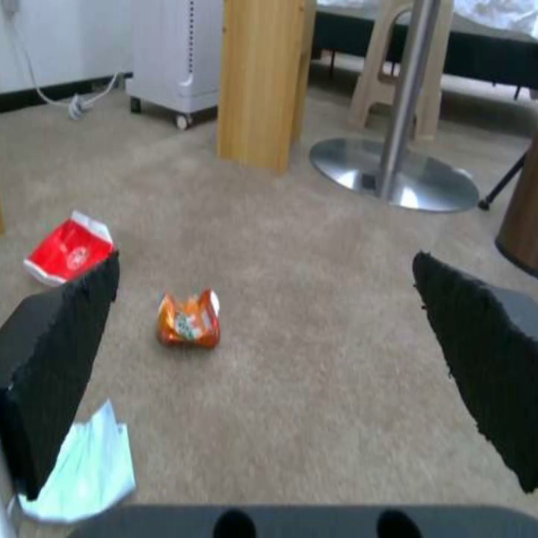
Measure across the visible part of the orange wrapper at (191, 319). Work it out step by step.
True size ≈ 8.9 cm
Edge pixels: (157, 319), (219, 319)
Apparent size = 219 - 157 = 62 px
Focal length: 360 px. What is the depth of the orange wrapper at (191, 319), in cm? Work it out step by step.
Depth = focal length × true size / apparent size = 360 × 8.9 / 62 = 51.7 cm
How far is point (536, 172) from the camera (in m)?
0.793
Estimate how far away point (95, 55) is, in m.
1.625
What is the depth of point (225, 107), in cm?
111.3
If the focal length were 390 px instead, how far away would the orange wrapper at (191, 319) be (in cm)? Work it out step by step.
Depth = focal length × true size / apparent size = 390 × 8.9 / 62 = 56.0 cm
